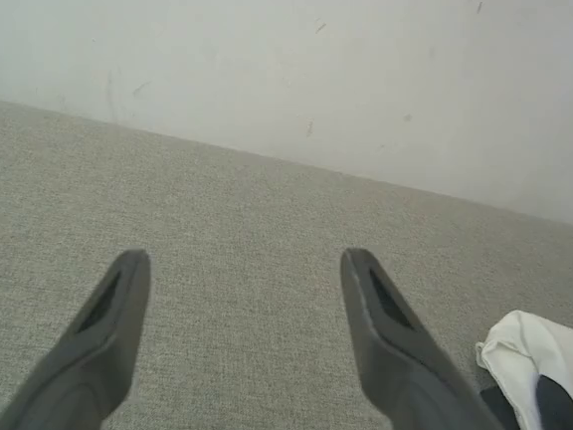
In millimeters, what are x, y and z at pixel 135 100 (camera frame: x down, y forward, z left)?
(-147, 616, 195)

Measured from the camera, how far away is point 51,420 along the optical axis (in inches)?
2.54

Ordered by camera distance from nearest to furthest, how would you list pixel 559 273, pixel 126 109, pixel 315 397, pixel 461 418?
pixel 461 418 → pixel 315 397 → pixel 559 273 → pixel 126 109

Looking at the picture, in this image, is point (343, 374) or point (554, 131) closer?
point (343, 374)

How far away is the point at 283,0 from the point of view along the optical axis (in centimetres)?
56.1

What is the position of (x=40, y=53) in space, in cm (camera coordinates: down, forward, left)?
(-19.6, 57.1, 29.9)

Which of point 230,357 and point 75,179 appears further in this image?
point 75,179

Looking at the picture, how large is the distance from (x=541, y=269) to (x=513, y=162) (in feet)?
1.031

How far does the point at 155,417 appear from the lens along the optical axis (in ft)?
0.755

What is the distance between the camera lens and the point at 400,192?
515 mm

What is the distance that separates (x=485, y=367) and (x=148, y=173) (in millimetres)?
284

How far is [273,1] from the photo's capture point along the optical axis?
1.842ft

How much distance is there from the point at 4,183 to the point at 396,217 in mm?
323

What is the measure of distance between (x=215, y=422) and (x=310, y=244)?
0.165 m

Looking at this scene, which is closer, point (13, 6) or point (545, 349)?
point (545, 349)

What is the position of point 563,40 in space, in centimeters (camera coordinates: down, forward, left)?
(-22.1, 62.5, -34.9)

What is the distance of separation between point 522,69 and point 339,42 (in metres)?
0.247

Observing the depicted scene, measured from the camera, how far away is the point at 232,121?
2.123 ft

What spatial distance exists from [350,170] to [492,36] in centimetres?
24.9

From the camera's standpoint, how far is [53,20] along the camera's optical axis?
550 mm

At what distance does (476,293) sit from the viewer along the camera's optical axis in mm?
387

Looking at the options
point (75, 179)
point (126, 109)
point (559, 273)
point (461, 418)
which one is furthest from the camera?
point (126, 109)

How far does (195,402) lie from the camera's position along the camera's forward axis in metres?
0.241
